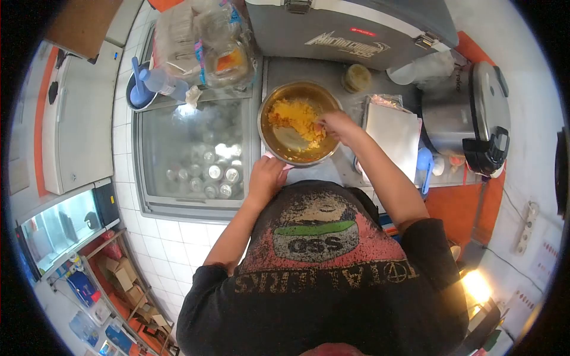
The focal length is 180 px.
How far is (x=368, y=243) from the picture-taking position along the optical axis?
0.228 meters

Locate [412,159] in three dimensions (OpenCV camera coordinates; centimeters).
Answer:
(48.7, -5.6, 60.5)

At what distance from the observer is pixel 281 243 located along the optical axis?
25.9 centimetres

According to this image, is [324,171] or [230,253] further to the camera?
[324,171]

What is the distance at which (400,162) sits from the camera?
0.614 m

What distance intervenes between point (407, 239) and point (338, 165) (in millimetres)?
395

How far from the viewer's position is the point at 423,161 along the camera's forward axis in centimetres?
63.3

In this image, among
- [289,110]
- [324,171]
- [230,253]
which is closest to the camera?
[230,253]

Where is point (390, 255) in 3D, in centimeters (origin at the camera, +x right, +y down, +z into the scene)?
(13.7, 11.2, 20.3)

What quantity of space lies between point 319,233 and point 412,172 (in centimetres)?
57.1

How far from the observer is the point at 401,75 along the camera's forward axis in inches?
20.91

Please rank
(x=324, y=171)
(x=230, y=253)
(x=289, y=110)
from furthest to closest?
(x=324, y=171) → (x=289, y=110) → (x=230, y=253)

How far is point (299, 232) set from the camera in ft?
0.917

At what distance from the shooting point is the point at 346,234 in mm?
258

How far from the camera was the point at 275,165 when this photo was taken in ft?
1.566

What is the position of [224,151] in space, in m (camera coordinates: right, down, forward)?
(-0.281, -0.094, 0.755)

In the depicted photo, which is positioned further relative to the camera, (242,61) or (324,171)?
(324,171)

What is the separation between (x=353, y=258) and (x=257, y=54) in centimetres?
62.8

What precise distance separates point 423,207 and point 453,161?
69.4 cm

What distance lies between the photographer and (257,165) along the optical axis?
1.603 feet

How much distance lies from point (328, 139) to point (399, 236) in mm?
378

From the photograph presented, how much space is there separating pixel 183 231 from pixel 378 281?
1801 mm
